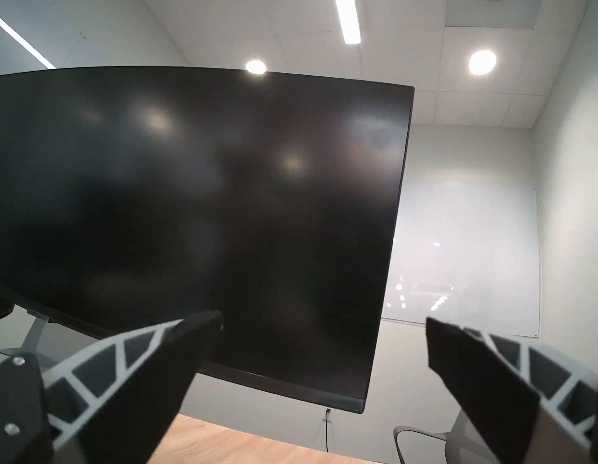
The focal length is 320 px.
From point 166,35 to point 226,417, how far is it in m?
3.239

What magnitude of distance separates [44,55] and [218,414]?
2778 mm

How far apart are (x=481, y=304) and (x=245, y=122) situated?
2.542 metres

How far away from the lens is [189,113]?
38.1cm

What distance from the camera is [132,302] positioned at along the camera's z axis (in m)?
0.327

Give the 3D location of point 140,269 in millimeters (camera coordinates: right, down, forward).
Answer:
(-167, 39, 335)

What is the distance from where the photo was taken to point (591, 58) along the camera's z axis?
1.551m

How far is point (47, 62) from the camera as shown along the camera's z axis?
1783 millimetres

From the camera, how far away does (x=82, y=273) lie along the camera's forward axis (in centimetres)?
35.2

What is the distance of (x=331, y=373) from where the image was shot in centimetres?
27.4

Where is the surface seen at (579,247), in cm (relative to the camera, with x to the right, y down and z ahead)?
(173.6, 9.6, 170.7)

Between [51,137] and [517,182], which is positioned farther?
[517,182]

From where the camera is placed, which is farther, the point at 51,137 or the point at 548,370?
the point at 51,137

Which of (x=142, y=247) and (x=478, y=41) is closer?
(x=142, y=247)

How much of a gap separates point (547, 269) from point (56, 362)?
9.867 ft

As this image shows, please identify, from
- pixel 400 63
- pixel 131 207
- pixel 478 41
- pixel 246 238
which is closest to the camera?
pixel 246 238

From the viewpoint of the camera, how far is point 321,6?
2.132 meters

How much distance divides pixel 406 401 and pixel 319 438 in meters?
0.672

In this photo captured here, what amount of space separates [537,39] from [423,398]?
8.688 feet

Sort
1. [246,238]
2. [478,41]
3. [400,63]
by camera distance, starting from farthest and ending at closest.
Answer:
[400,63] > [478,41] > [246,238]

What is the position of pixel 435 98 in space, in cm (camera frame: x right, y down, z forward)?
(120.2, -119.5, 269.8)

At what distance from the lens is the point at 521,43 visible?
6.343 feet

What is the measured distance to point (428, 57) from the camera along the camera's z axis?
229.6 centimetres
